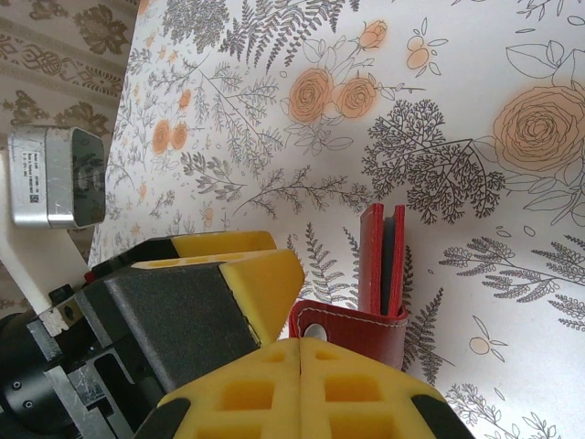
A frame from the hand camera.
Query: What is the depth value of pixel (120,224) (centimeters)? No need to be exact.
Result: 45
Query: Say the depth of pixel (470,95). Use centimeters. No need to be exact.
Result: 18
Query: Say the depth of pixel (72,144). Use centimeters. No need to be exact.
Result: 15
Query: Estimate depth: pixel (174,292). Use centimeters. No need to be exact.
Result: 11
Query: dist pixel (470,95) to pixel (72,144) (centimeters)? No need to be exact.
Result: 19
